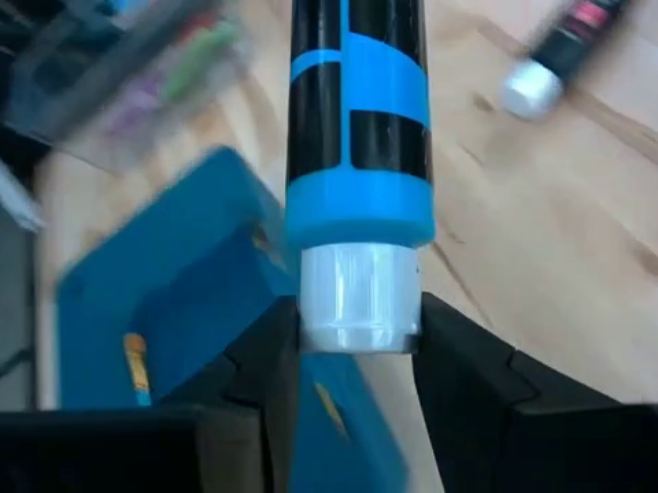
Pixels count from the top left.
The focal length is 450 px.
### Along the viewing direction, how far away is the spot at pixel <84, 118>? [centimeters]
It's about 51.6 centimeters away.

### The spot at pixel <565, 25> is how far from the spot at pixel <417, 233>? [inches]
It's about 9.7 inches.

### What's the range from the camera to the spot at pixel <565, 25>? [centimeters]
It's 26.3 centimeters away.

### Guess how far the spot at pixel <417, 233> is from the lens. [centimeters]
9.1 centimeters.

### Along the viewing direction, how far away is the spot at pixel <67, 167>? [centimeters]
Depth: 55.6 centimeters.

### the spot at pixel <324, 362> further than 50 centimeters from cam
no

